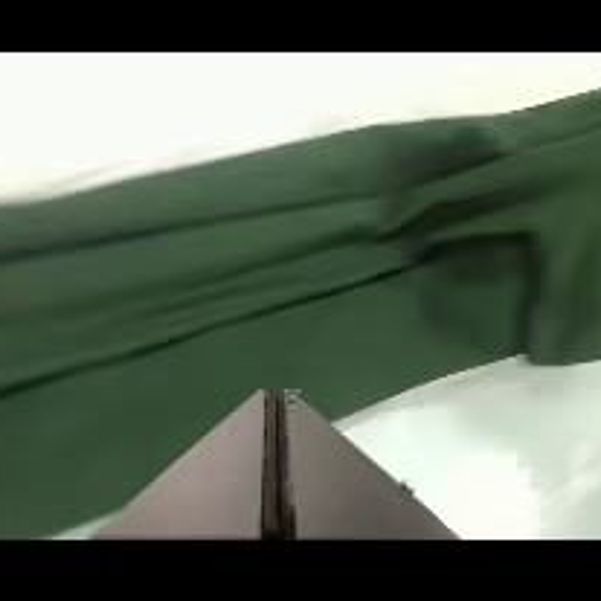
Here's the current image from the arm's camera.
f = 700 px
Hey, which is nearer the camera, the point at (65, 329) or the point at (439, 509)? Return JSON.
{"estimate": "point at (65, 329)"}

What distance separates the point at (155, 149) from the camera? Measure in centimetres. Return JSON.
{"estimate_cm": 32.2}

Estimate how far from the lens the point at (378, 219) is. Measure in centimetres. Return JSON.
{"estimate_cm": 36.1}

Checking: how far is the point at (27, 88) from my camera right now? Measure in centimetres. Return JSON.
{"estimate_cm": 29.2}

